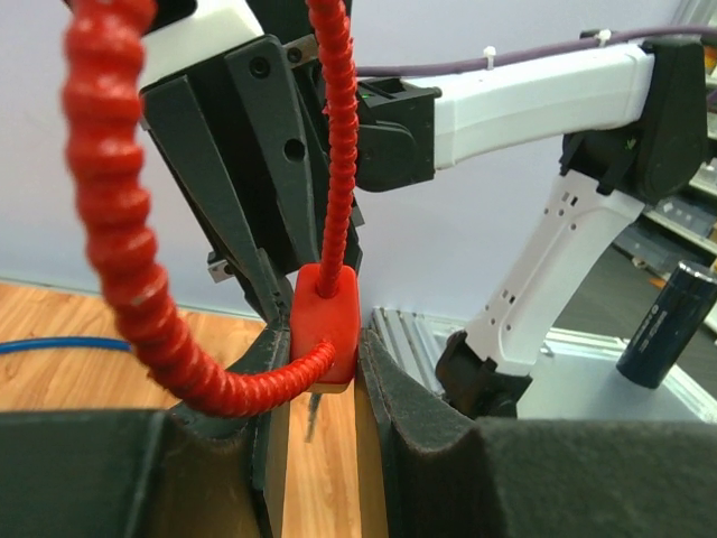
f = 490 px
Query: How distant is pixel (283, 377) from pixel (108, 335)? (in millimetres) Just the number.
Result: 587
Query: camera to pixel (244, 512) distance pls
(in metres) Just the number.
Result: 0.068
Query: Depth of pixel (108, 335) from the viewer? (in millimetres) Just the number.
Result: 593
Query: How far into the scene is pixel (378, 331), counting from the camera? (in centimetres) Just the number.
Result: 79.4
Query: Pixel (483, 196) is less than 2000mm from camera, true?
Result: Yep
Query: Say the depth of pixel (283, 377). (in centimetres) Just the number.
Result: 9.5
